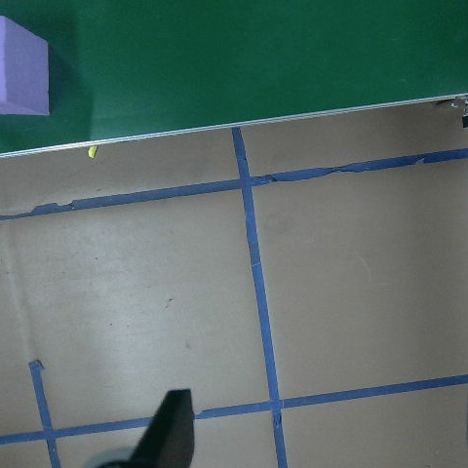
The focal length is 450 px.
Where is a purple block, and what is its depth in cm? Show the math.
Position in the image: (14, 67)
Endpoints: (14, 22), (14, 114)
Span in pixels = 114 - 22 = 92 px
True span ≈ 6.5 cm
Distance = focal length × true span / span in pixels = 450 × 6.5 / 92 = 31.8 cm
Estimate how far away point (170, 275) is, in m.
0.467
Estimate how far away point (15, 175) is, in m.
0.451
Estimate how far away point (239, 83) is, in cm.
37.2
